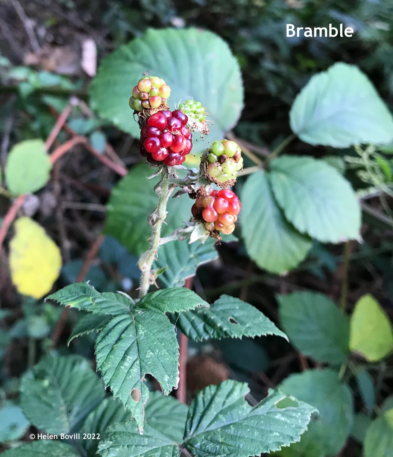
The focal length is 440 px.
**I'd like to know the width of the insect-chewed leaf seen at column 138, row 356. No need to be exact.**
24 millimeters

**In this image, is the green unripe blackberry seen at column 222, row 162 narrower than 30 millimeters? (Y/N)**
Y

**What's the grasp width for the ripening blackberry seen at column 165, row 138? No need to be exact.**
16 millimeters

